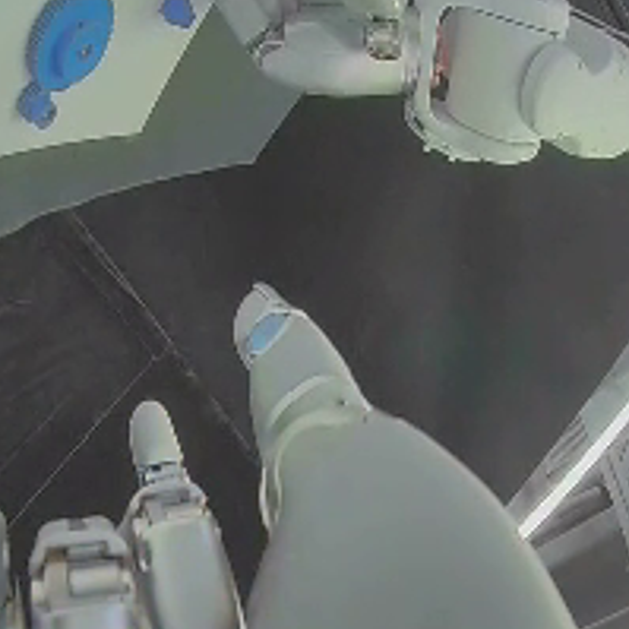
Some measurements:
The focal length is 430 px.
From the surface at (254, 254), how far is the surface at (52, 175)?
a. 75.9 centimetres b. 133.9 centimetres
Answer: a.
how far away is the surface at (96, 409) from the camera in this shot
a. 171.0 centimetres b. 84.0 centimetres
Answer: b.
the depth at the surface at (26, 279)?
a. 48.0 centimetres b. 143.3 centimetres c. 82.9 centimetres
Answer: c.
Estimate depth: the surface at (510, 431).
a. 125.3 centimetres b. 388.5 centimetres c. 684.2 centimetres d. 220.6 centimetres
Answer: a.
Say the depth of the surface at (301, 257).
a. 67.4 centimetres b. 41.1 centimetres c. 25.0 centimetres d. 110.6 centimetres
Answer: d.
